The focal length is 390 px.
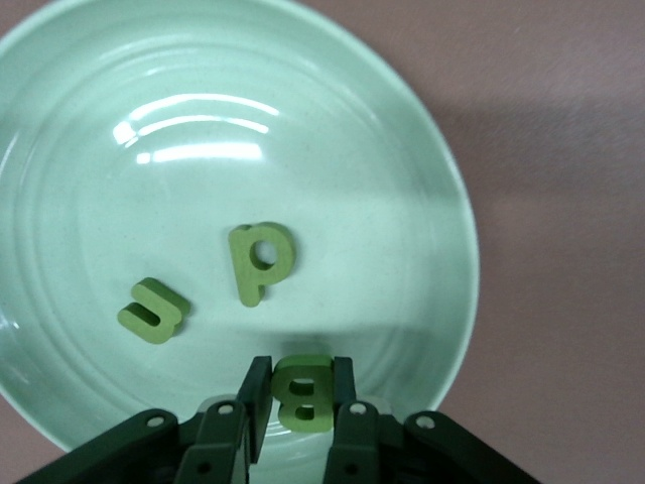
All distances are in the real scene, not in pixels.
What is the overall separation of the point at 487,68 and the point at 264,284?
11.5 cm

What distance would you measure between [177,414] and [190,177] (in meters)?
0.11

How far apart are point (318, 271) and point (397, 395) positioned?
0.06 m

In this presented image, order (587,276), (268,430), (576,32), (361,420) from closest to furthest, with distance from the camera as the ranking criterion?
(361,420)
(576,32)
(587,276)
(268,430)

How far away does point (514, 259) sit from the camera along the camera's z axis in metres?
0.16

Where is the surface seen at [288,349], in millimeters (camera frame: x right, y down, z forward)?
(-16, 45, 171)

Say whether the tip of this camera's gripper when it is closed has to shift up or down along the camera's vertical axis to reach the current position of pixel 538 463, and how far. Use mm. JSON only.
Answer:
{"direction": "down", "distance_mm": 41}

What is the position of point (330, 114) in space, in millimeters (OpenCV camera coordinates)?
(2, -48, 141)

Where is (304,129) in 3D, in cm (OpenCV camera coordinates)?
(-0.8, -4.3, 14.5)

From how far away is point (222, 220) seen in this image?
0.16 metres

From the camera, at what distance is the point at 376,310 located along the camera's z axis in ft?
0.53

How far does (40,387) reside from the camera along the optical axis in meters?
0.17

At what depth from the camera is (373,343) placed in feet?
0.54

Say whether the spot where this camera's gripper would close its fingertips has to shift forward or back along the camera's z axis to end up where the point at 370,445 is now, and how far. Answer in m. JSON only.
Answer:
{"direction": "back", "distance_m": 0.068}

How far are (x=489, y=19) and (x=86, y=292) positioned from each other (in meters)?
0.19

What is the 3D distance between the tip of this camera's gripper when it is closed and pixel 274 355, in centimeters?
2.0

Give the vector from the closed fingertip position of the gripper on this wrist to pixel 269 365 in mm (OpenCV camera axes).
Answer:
(-12, -15, -10)

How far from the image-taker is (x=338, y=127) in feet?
0.47

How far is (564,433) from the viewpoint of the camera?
179mm

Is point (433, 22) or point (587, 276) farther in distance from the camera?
point (587, 276)

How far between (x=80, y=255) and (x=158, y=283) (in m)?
0.04

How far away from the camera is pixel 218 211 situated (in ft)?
0.52

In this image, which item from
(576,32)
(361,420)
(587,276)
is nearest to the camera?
(361,420)

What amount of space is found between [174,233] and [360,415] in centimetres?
10.2

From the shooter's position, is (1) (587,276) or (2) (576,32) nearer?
(2) (576,32)

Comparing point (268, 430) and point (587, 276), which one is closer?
point (587, 276)

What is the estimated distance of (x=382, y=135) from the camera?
13.6 cm
